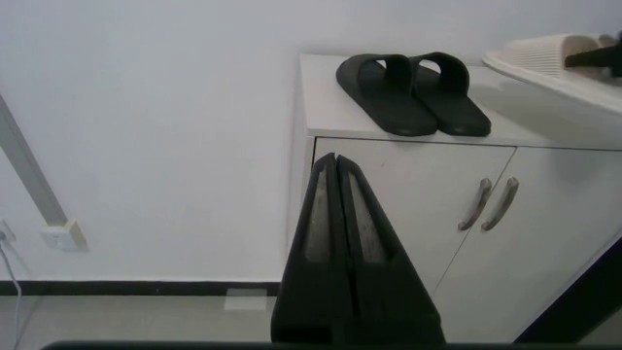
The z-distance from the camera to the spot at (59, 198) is 0.770 meters.
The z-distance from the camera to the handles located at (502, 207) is 0.460 meters.
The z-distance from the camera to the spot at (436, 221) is 0.482 meters.
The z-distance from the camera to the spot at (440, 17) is 0.610 meters.
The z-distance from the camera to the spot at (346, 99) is 0.438 meters.
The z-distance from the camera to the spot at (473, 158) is 0.415 meters.
